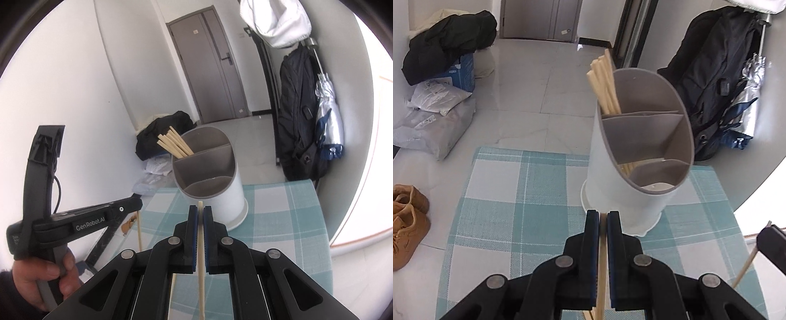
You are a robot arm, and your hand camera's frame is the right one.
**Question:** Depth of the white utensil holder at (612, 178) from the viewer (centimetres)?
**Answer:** 21 centimetres.

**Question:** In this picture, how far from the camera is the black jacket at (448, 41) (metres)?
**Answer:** 0.73 metres.

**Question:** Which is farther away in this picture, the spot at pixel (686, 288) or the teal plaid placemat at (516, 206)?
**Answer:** The teal plaid placemat at (516, 206).

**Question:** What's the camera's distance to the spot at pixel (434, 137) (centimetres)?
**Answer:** 75 centimetres.

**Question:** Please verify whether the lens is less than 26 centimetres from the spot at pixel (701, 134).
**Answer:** No.

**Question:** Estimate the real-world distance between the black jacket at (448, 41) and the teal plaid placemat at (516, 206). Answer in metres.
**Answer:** 0.92 metres.

